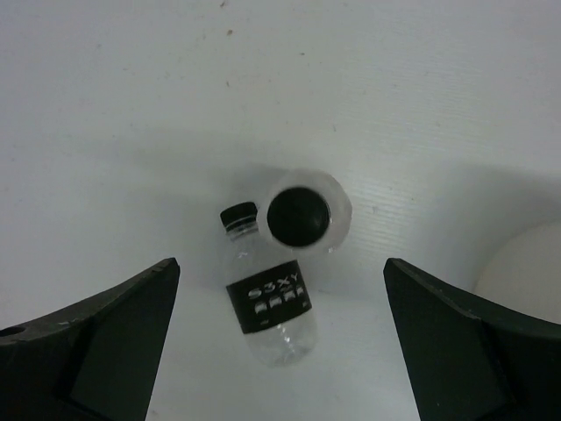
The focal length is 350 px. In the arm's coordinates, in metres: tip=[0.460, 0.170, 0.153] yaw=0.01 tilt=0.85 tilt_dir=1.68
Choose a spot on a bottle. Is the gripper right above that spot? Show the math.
Bottle: pixel (266, 287)
Going straight down, the gripper lands at: (302, 238)
Gap right in the picture ≈ -0.024 m
Gap up in the picture ≈ -0.033 m
Picture right, in the arm's axes = (cos(yaw), sin(yaw)) = (cos(0.01), sin(0.01)) = (1.000, 0.010)
Picture up, in the arm's axes = (-sin(yaw), cos(yaw)) = (-0.010, 1.000)
Move = gap right · picture right + gap up · picture up = -0.024 · (1.000, 0.010) + (-0.033) · (-0.010, 1.000) = (-0.024, -0.033) m
Goal = tip + move = (0.460, 0.170) + (-0.024, -0.033) = (0.436, 0.137) m
Distance to move = √((-0.024)² + (-0.033)²) = 0.041 m
Lined up (within 0.02 m)? 0.041 ≥ 0.02, so no
